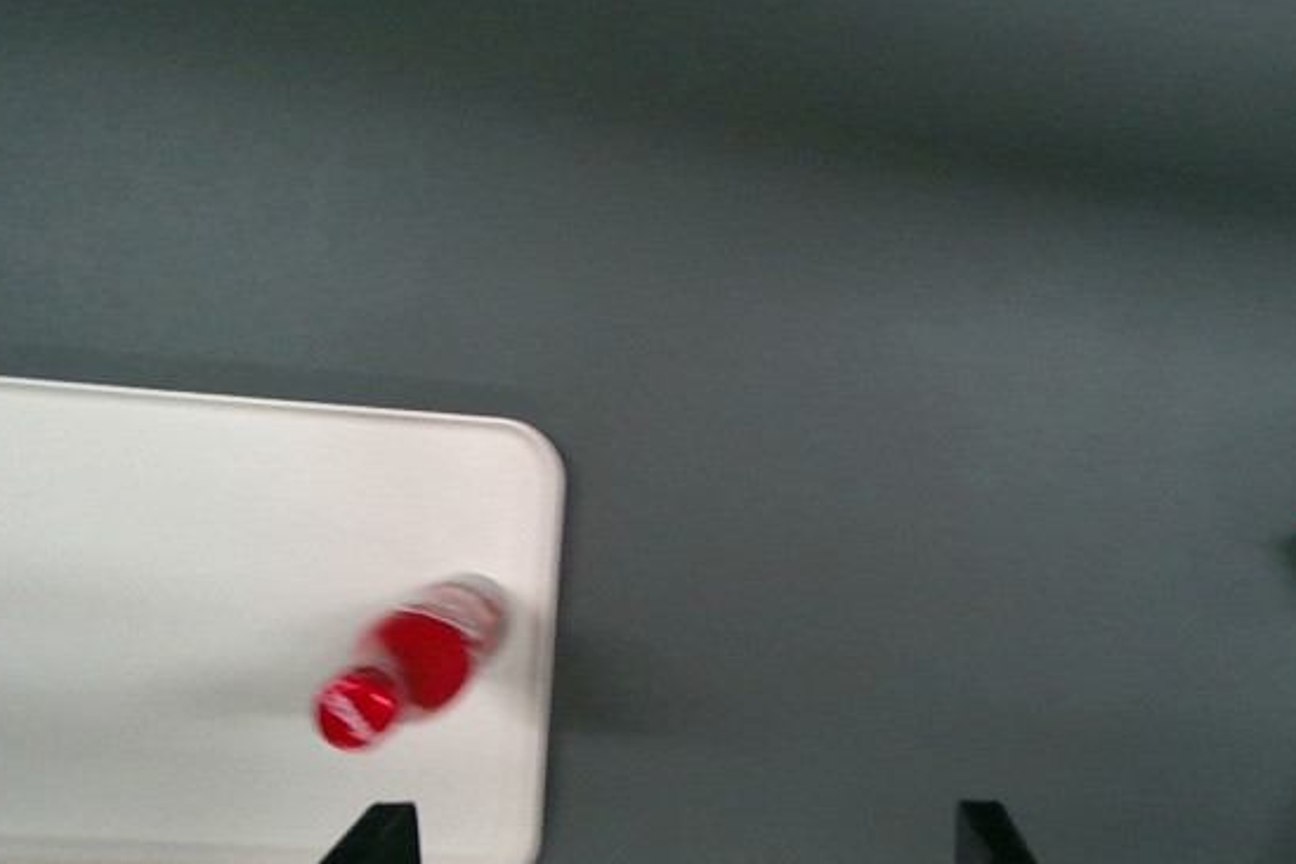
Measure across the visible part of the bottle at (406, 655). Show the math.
True span: about 4.8 cm
Edge pixels: (380, 618), (443, 707)
Span in pixels = sqrt((443 - 380)^2 + (707 - 618)^2) = 109 px
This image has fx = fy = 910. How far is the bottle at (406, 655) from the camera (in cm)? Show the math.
Distance = focal length * true span / span in pixels = 910 * 4.8 / 109 = 40.1 cm
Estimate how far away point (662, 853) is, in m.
0.529
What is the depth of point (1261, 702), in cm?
55.8
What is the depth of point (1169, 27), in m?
0.529
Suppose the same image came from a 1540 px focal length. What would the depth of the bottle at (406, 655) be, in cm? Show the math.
Distance = focal length * true span / span in pixels = 1540 * 4.8 / 109 = 67.8 cm
